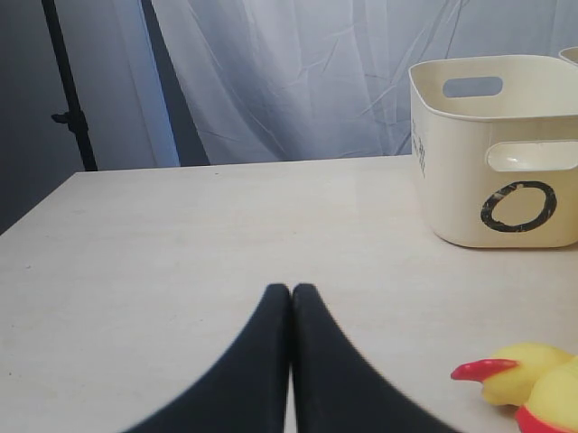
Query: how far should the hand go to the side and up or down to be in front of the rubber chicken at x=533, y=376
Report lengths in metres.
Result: right 0.142, down 0.120
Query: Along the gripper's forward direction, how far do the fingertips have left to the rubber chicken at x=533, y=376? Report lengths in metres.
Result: 0.109
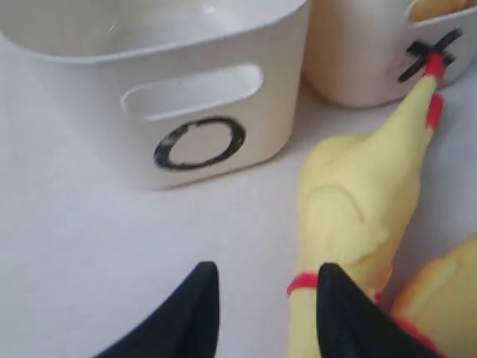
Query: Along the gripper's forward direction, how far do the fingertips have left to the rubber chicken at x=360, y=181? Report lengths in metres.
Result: 0.110
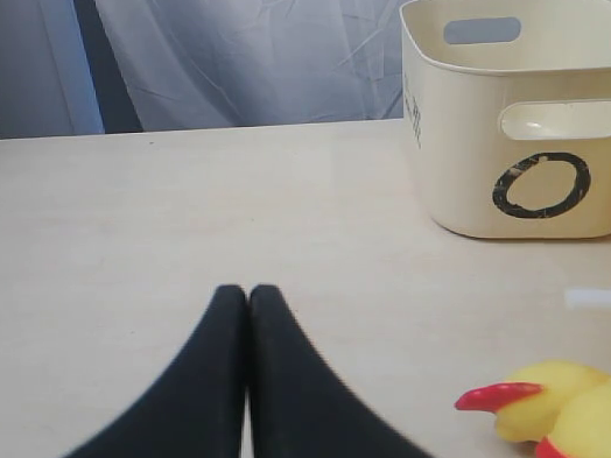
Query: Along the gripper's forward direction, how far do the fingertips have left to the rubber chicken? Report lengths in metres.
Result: 0.109
